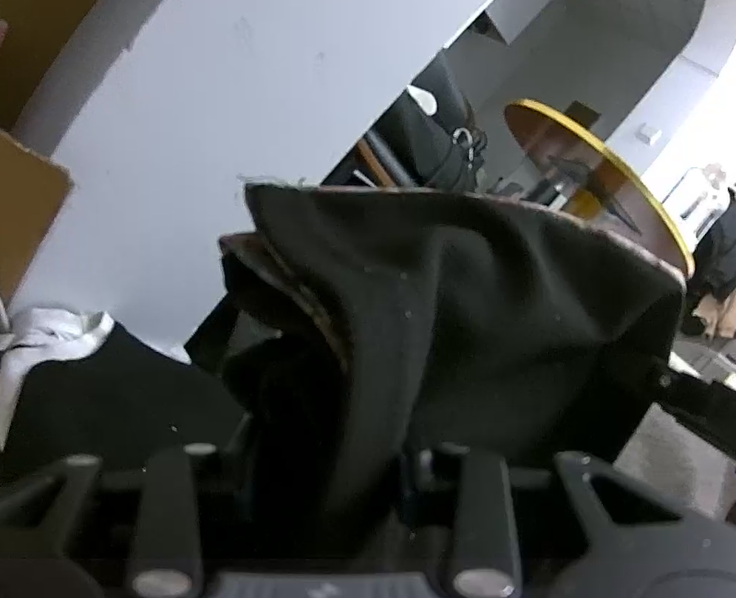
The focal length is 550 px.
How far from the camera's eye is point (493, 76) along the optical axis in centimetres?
321.8

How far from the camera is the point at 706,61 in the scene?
1799 millimetres

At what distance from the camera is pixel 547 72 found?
123.91 inches

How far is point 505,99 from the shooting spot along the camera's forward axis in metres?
3.280

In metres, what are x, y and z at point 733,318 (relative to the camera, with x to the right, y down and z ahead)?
(1.674, 0.089, 2.099)

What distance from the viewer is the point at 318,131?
486 millimetres

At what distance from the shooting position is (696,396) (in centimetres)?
21.9

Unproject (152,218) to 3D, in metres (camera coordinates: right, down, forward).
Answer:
(-0.190, -0.072, 0.456)

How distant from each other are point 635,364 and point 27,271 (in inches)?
18.36

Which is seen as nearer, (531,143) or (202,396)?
(202,396)

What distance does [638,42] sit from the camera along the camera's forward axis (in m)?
2.821

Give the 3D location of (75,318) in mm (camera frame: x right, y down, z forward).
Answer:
(-272, 19, 459)

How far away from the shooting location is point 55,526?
65 millimetres

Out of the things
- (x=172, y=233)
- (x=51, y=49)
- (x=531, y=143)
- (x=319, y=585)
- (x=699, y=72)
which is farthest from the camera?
(x=699, y=72)

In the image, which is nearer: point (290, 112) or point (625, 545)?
point (625, 545)

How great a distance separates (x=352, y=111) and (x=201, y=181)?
15.4 cm

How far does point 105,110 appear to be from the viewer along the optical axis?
0.377 metres

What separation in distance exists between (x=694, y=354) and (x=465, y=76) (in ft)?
6.806

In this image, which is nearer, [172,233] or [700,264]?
[172,233]

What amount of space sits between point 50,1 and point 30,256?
385 millimetres

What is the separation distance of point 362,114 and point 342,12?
104 millimetres

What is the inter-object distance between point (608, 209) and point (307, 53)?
88.1 cm

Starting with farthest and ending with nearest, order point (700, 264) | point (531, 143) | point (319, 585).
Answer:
point (700, 264) > point (531, 143) > point (319, 585)
